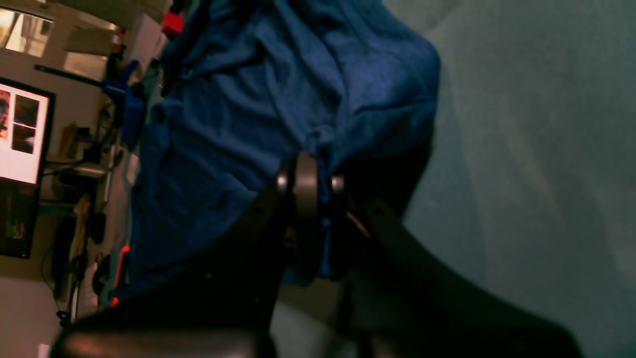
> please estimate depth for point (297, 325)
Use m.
0.202
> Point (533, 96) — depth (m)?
0.120
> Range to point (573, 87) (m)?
0.111
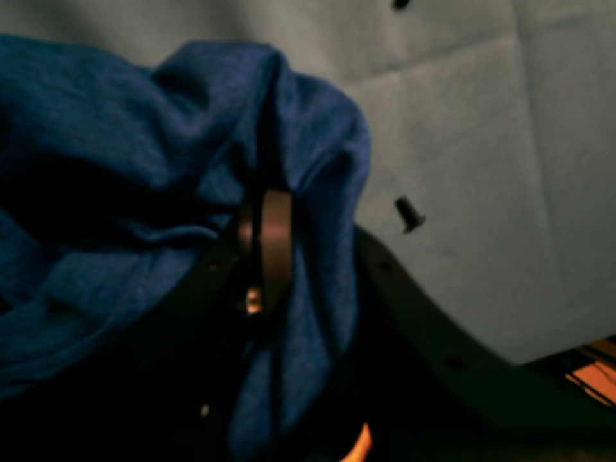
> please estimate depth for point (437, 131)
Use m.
0.174
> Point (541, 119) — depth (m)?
0.181
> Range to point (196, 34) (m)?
0.151
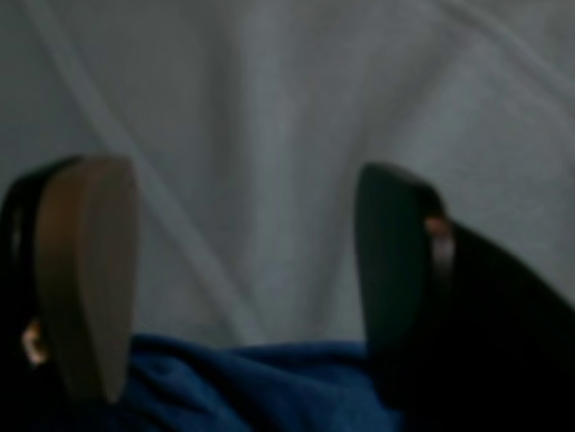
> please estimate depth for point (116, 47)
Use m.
0.263
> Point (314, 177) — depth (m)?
0.231
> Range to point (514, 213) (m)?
0.217
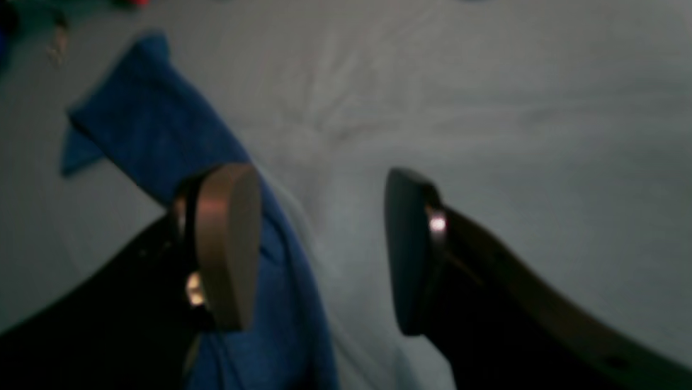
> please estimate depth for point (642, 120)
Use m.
0.186
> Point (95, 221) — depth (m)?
0.298
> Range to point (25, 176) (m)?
0.358
